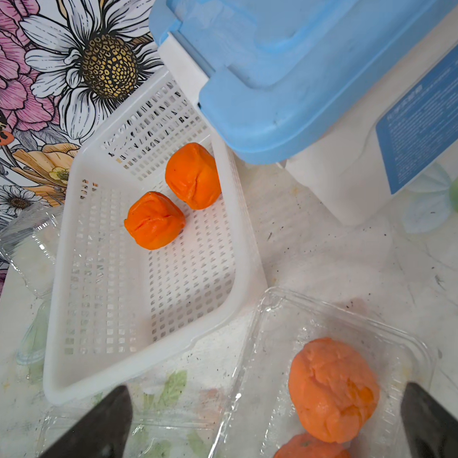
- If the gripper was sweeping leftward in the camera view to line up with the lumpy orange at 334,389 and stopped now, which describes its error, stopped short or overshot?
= overshot
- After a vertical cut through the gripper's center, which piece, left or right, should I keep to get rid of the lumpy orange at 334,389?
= left
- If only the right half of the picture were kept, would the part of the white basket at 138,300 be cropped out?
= yes
